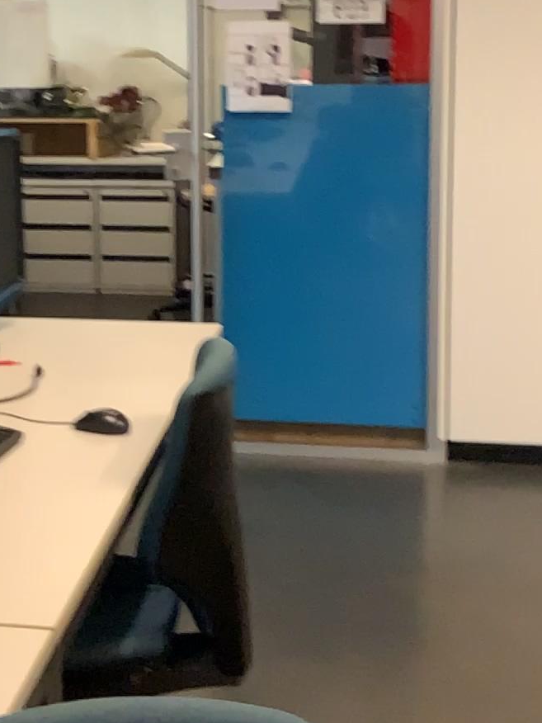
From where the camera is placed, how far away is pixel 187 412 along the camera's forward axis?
2169mm

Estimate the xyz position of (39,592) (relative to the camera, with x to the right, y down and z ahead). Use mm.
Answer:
(-306, 300, 1774)

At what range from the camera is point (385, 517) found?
13.2 ft

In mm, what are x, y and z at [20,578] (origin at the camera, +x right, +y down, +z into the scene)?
(-338, 291, 1814)

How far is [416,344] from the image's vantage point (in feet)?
14.7

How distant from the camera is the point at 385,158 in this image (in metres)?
4.32

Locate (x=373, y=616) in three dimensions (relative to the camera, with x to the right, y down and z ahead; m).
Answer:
(0.25, 0.61, 3.36)

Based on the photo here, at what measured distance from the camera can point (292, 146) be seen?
14.3 ft

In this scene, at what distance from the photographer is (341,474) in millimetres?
4383

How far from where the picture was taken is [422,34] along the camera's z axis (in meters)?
4.31

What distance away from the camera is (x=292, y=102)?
14.1ft

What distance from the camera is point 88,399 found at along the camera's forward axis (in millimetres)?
2571
